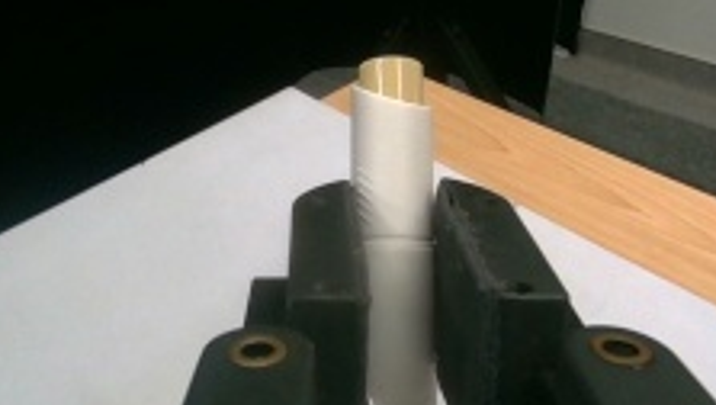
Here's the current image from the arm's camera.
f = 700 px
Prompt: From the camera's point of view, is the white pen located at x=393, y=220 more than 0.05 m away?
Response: Yep

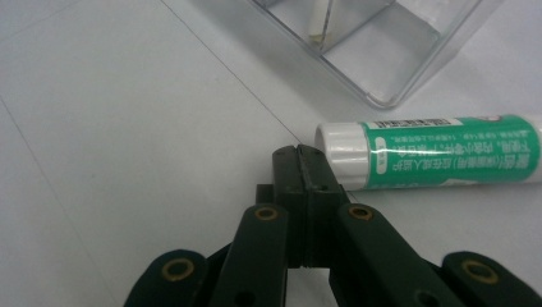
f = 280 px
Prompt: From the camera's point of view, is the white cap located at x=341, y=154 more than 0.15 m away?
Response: Nope

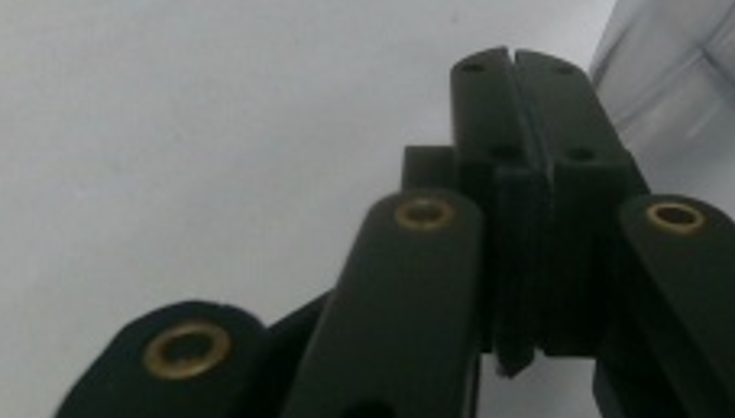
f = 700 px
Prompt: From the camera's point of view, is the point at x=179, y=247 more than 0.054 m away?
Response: Yep

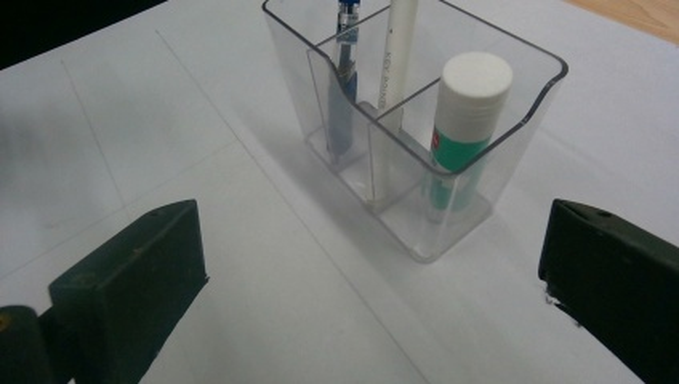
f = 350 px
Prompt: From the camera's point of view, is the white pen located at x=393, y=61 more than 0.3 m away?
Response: Nope

